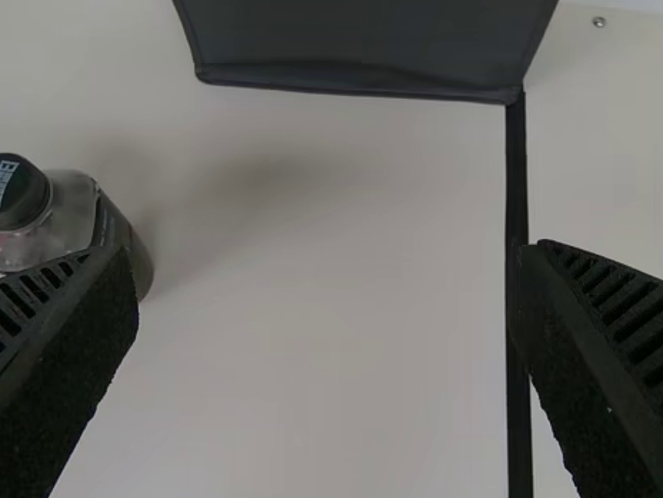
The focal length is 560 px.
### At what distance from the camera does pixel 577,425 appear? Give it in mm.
82

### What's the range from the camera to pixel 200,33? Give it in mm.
466

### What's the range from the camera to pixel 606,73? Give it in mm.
512

